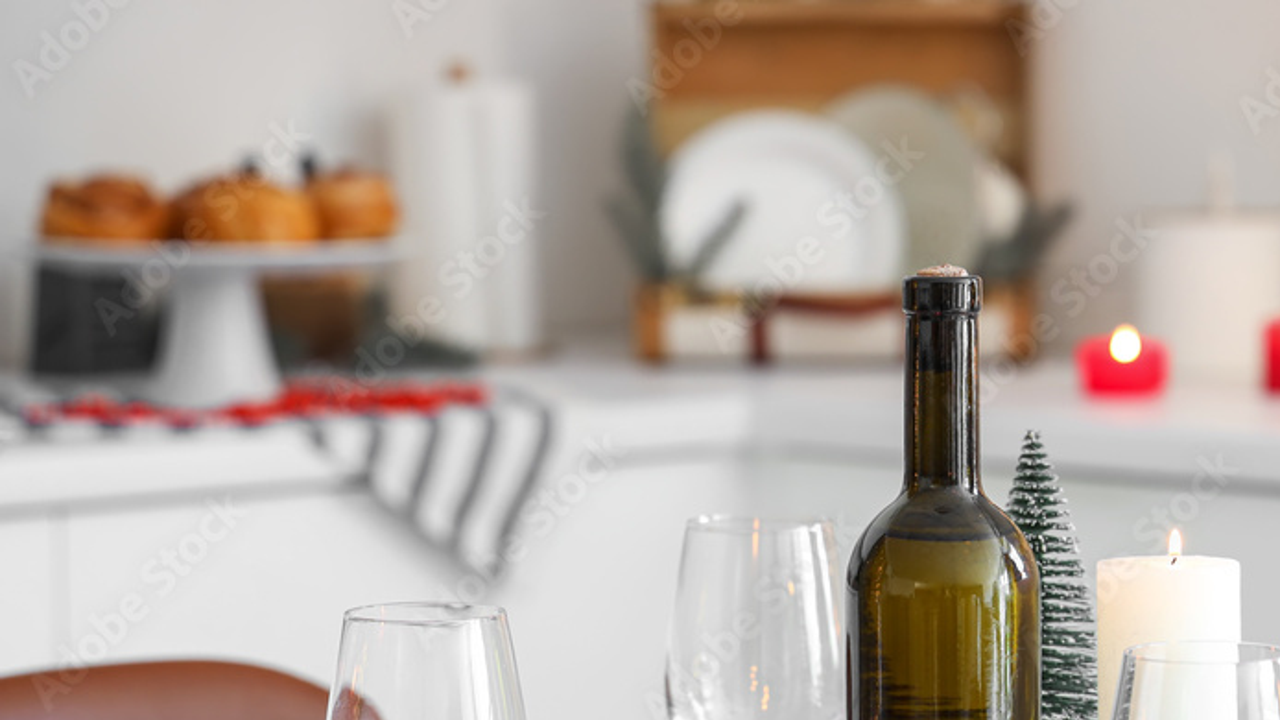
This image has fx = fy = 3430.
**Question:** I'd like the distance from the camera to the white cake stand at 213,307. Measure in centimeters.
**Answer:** ~291.6 cm

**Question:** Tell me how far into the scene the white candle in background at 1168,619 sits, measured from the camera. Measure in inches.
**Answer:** ~51.3 in

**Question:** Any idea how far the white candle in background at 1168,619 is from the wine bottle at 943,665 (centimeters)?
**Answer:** ~9.0 cm

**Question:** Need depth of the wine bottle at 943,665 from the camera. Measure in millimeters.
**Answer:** ~1281 mm

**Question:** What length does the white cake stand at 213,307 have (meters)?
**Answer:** ~0.308 m

